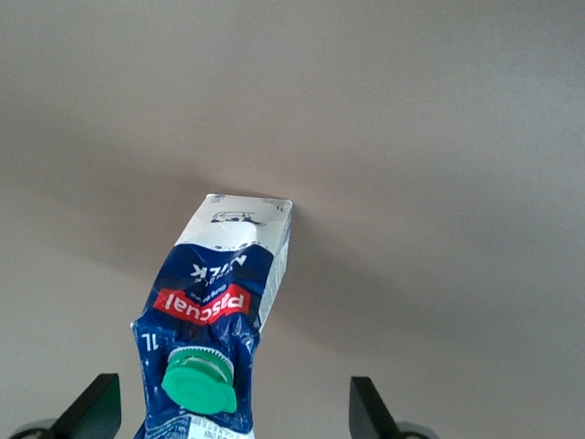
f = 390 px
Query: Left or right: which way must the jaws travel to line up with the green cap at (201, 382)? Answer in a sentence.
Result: In the photo, the green cap at (201, 382) is found to the left of the gripper.
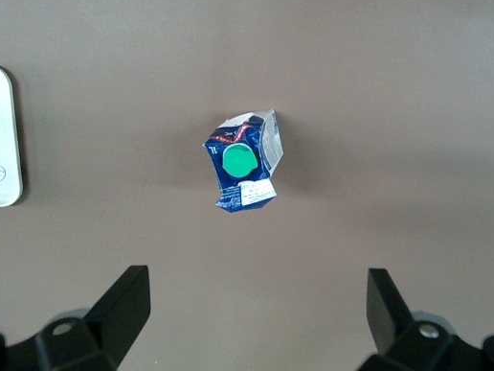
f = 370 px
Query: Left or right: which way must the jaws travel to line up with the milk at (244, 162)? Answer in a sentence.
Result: In the photo, the milk at (244, 162) is found to the left of the gripper.
